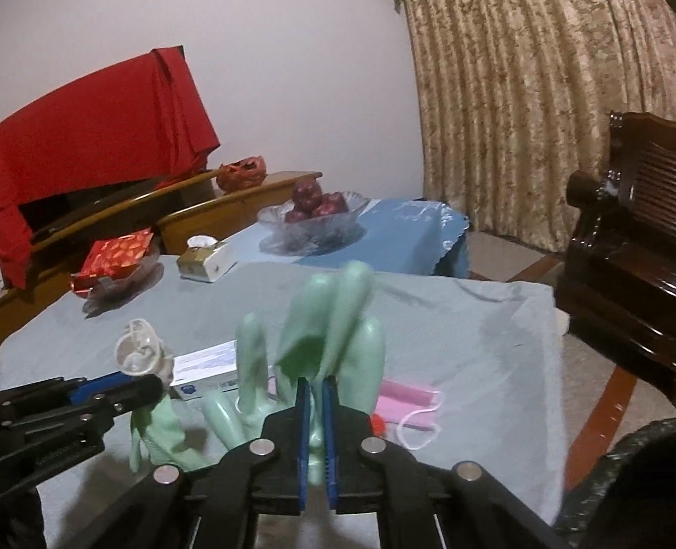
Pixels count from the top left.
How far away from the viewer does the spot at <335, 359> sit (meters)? 0.116 metres
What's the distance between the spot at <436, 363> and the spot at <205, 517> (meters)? 0.309 metres
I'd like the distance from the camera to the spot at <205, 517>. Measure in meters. 0.047 metres
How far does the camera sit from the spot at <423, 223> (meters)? 0.787 metres
